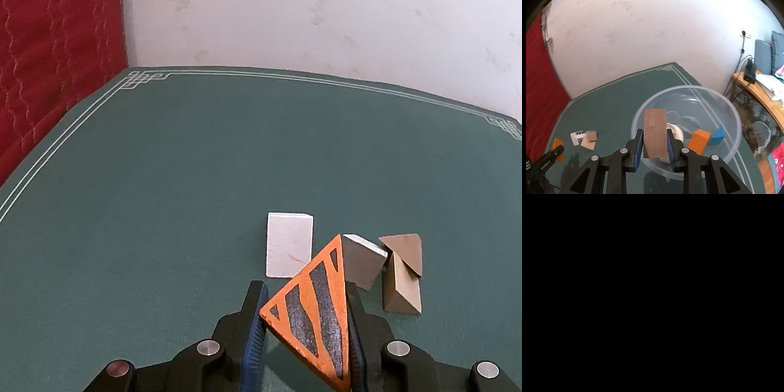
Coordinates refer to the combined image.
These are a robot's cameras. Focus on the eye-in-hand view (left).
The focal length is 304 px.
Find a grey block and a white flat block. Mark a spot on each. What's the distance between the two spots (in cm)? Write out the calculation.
Grey block: at (362, 264), depth ~ 18.3 cm
White flat block: at (290, 244), depth ~ 19.7 cm
Difference across the image ~ 4.6 cm
Depth difference = 19.7 - 18.3 = 1.4 cm
Total distance = sqrt(difference across the image**2 + depth difference**2) = sqrt(4.6**2 + 1.4**2) = 4.8 cm
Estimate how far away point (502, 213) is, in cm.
27.0
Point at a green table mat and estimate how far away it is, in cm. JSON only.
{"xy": [128, 198], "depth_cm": 23.2}
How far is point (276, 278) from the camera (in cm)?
19.6
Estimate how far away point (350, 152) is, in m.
0.311
